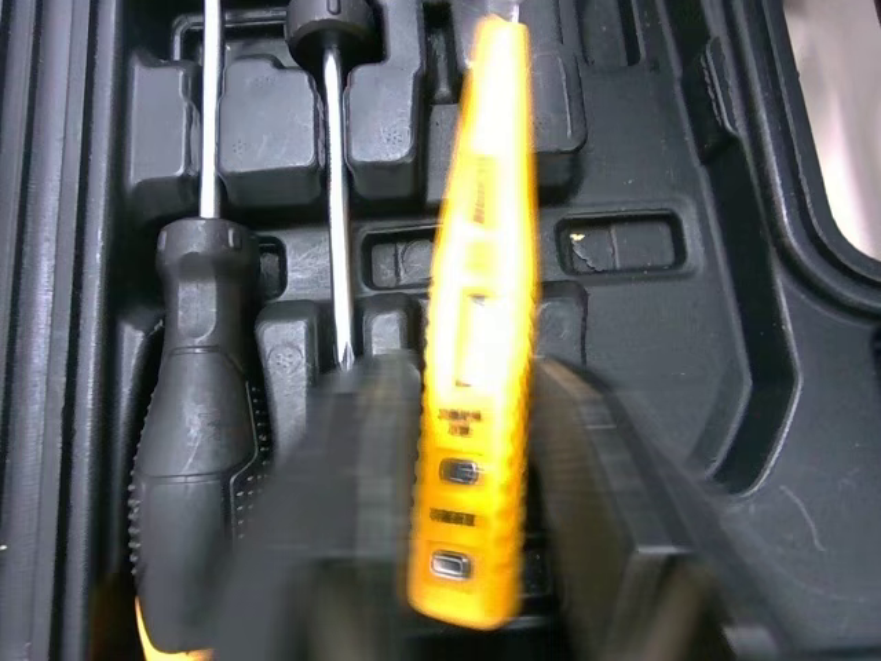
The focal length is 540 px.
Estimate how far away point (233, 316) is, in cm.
10.1
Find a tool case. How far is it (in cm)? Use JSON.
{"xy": [708, 289], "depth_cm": 11.5}
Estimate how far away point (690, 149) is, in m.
0.121
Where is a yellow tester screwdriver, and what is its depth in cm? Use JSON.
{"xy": [465, 543], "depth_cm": 8.7}
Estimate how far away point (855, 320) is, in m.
0.105
